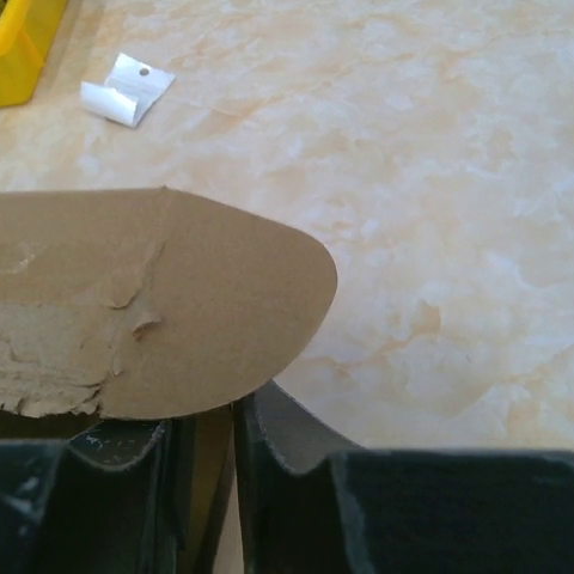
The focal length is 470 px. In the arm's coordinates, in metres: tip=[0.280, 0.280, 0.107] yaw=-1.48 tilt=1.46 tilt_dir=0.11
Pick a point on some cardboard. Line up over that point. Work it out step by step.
Cardboard: pixel (126, 304)
Going straight down, the gripper lands at: (216, 354)
Offset right in the picture ≈ -0.005 m
Offset up in the picture ≈ -0.017 m (as if seen from straight overhead; perspective puts the point's pixel above the landing spot)
Picture right, in the arm's axes = (cos(yaw), sin(yaw)) = (cos(-1.48), sin(-1.48)) = (0.091, -0.996)
Picture up, in the arm's axes = (-sin(yaw), cos(yaw)) = (0.996, 0.091)
Move = offset right · picture right + offset up · picture up = -0.005 · (0.091, -0.996) + (-0.017) · (0.996, 0.091) = (-0.017, 0.003) m
Goal = tip + move = (0.280, 0.280) + (-0.017, 0.003) = (0.263, 0.283) m
Length of the move = √((-0.017)² + 0.003²) = 0.017 m
Lined up to begin with (within 0.02 m)? 0.017 < 0.02, so yes
